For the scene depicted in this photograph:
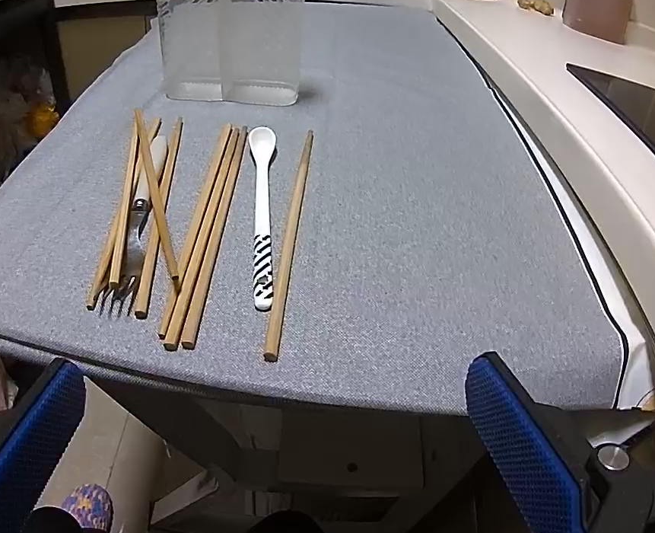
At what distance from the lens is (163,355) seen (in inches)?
8.91

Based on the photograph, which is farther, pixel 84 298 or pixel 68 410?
pixel 84 298

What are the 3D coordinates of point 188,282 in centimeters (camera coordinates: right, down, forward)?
(-8.0, 0.9, 26.0)

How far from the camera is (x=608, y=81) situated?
1.575 feet

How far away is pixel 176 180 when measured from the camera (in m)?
0.341

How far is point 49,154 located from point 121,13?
646 millimetres

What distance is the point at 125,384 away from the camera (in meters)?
0.224

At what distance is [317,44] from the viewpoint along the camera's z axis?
23.95 inches

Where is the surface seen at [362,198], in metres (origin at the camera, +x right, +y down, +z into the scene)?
(0.026, -0.050, 0.343)

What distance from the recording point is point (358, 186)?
1.161ft

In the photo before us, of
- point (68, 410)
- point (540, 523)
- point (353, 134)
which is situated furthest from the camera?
point (353, 134)

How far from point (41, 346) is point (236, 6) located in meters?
0.345

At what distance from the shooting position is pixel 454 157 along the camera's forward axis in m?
0.401

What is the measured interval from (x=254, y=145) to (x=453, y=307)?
8.20 inches

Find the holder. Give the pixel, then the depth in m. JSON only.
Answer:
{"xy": [230, 28], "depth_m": 0.404}

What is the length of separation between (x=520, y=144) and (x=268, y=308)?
32.4cm

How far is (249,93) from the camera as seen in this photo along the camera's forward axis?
450 millimetres

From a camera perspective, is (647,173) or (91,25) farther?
(91,25)
